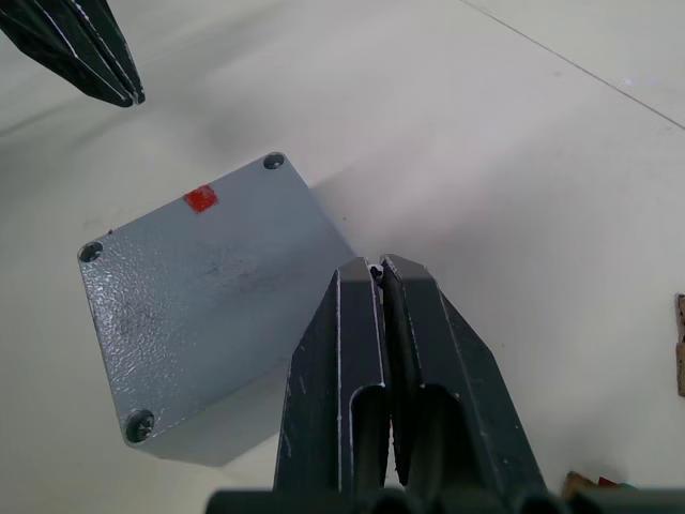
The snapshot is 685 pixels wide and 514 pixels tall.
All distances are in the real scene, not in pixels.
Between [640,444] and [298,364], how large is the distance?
5.19 inches

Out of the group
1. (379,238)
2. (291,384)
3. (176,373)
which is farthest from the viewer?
(379,238)

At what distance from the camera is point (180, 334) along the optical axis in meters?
0.121

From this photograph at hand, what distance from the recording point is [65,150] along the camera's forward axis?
25.9 centimetres

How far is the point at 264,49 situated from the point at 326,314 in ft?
0.879

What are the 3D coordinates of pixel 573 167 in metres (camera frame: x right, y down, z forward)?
(0.111, -0.041, 0.199)

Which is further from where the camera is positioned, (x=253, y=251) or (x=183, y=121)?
(x=183, y=121)

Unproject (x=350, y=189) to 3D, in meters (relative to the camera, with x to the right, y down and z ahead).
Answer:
(0.004, -0.032, 0.210)

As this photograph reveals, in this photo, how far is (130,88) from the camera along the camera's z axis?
0.138 meters

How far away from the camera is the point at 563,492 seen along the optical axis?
0.130 meters

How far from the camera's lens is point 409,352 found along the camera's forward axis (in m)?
0.067

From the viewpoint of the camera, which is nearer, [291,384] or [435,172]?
[291,384]

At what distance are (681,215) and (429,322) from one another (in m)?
0.171

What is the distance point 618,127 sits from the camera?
0.684 ft

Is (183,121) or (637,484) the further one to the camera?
(183,121)

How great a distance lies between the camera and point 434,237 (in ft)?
0.617

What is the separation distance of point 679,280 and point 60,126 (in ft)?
1.143

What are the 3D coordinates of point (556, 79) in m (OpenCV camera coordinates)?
(0.122, -0.099, 0.235)

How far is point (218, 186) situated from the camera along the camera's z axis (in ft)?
0.482

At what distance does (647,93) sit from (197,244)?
0.239m

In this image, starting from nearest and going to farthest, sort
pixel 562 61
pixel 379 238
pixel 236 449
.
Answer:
pixel 236 449, pixel 379 238, pixel 562 61

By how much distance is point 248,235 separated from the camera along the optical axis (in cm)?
13.6

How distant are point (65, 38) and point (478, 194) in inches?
6.76
